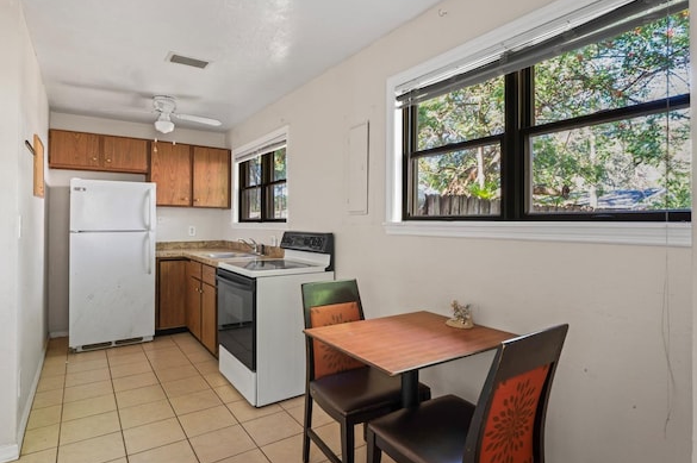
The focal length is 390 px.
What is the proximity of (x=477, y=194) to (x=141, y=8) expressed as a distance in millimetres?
2173

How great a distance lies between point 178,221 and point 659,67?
4.99 metres

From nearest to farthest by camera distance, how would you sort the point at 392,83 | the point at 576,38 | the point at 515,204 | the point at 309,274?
the point at 576,38 < the point at 515,204 < the point at 392,83 < the point at 309,274

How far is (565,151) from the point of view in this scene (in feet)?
5.82

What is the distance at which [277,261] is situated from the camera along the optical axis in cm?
365

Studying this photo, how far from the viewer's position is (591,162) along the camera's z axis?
1691 millimetres

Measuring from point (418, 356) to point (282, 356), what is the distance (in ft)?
5.23

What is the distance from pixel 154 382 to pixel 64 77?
2.66m

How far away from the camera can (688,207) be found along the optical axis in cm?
138

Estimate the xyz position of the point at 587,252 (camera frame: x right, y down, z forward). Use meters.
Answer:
(0.95, 0.08, 1.58)

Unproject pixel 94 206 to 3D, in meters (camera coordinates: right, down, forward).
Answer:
(-2.57, -0.25, 3.92)

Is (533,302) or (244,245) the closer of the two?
(533,302)

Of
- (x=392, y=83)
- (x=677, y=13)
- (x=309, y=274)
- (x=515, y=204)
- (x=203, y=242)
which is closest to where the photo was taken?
(x=677, y=13)

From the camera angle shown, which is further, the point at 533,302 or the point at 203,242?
the point at 203,242

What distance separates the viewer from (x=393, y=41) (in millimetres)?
2501

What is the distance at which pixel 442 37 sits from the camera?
7.13 ft

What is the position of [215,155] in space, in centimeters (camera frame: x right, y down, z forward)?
(-174, -99, 505)

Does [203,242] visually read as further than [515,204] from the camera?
Yes

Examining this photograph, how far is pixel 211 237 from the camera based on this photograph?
5.36 metres

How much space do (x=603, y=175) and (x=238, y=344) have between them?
8.36 ft

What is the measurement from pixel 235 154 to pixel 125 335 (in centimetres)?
243

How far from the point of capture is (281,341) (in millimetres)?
2850

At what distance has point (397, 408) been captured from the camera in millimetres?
1859
